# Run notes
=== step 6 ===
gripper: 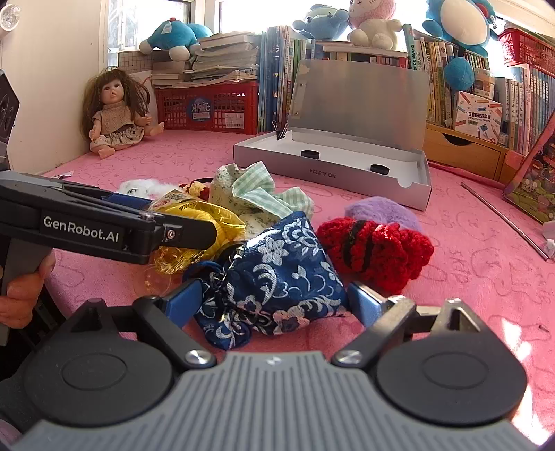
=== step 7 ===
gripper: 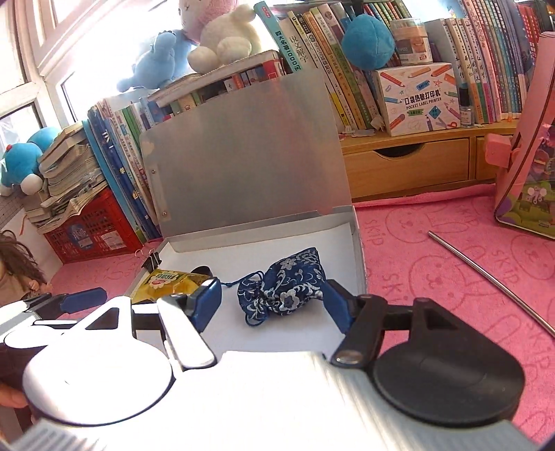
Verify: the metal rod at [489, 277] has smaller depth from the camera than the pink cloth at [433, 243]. Yep.
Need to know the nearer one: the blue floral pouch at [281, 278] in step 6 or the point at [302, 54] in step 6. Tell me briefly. Going with the blue floral pouch at [281, 278] in step 6.
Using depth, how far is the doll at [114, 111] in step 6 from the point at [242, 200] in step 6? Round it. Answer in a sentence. My estimate is 0.58 metres.
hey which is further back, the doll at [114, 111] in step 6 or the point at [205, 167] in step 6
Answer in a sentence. The doll at [114, 111] in step 6 sits farther back.
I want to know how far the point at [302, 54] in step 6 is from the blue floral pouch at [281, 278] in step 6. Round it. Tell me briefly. Looks like 0.60 metres.
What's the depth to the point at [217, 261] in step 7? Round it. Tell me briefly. Close to 0.36 metres.
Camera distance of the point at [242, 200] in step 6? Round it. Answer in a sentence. It's roughly 0.20 metres from the lens.
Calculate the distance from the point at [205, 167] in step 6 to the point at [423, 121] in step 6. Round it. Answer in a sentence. My estimate is 0.44 metres.
